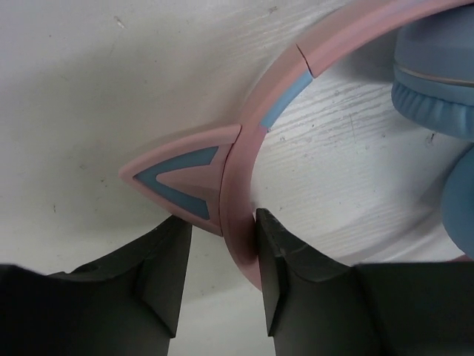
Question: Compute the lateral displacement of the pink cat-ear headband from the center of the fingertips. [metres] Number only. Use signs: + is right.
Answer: -0.01

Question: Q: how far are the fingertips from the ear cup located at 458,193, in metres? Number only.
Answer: 0.12

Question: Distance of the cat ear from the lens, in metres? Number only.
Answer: 0.12

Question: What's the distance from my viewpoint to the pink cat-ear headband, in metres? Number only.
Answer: 0.12

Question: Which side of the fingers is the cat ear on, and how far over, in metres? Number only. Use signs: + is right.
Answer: -0.02

